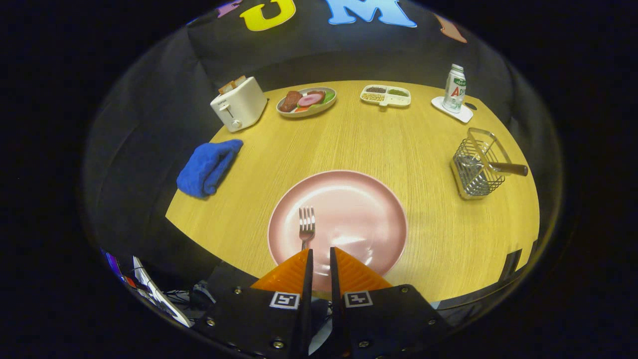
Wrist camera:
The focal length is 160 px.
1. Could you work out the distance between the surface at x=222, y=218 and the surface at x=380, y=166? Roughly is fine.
34 centimetres.
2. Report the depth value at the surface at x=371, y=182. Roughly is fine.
24 centimetres.
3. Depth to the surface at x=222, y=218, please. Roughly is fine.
30 centimetres.
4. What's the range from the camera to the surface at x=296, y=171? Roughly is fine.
32 centimetres.
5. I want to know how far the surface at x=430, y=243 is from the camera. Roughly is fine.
19 centimetres.
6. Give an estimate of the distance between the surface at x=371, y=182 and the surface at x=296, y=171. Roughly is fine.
15 centimetres.
